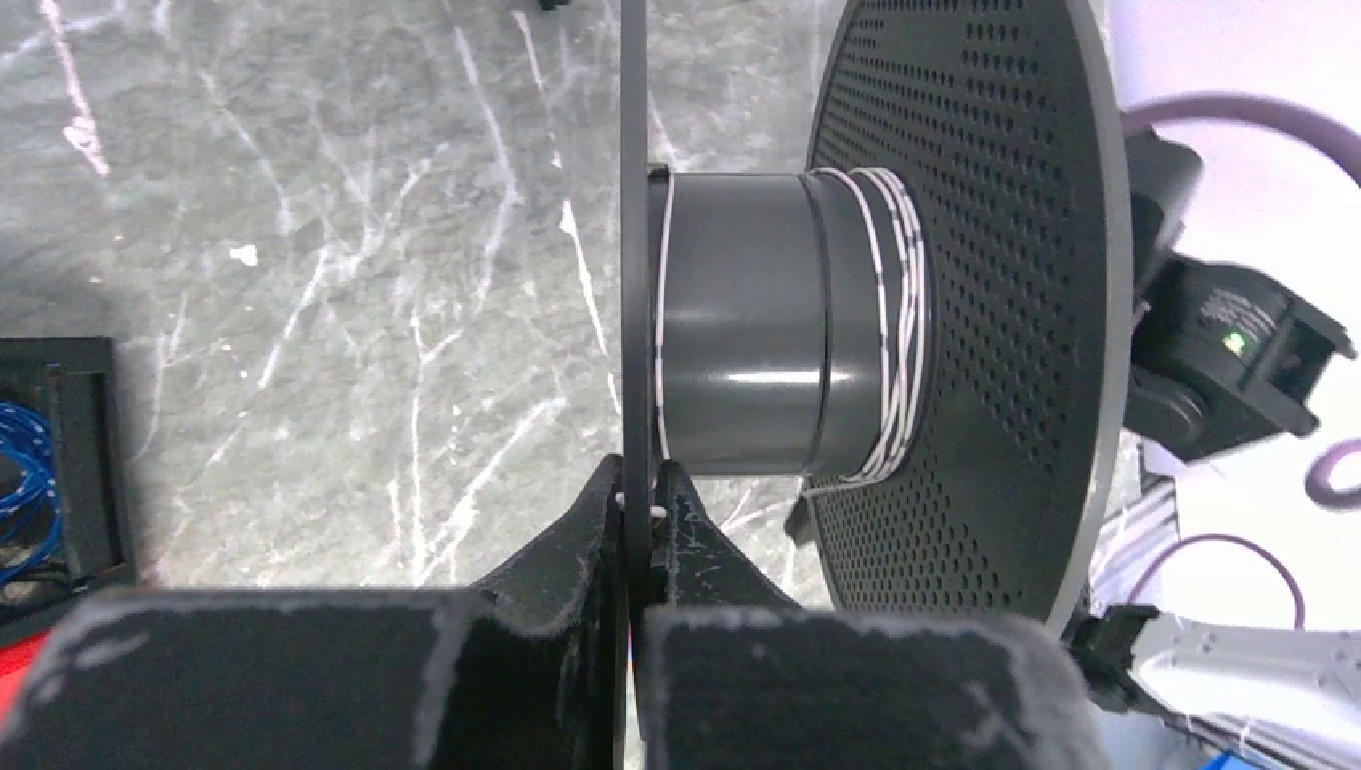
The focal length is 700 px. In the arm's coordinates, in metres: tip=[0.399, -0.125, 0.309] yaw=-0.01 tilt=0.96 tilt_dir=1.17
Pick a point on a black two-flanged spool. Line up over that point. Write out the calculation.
Black two-flanged spool: at (966, 103)
Going straight down, the gripper lands at: (425, 404)
Gap right in the picture ~ 0.051 m
Gap up in the picture ~ 0.077 m
Picture right, in the arm's axes = (cos(yaw), sin(yaw)) = (cos(-0.01), sin(-0.01)) = (1.000, -0.010)
Picture up, in the arm's axes = (-sin(yaw), cos(yaw)) = (0.010, 1.000)
Move = gap right * picture right + gap up * picture up = 0.051 * (1.000, -0.010) + 0.077 * (0.010, 1.000) = (0.052, 0.076) m
Target = tip + move = (0.399, -0.125) + (0.052, 0.076) = (0.451, -0.049) m
Length of the move = sqrt(0.052**2 + 0.076**2) = 0.092 m
Lined up already (within 0.02 m)? 0.092 >= 0.02, so no
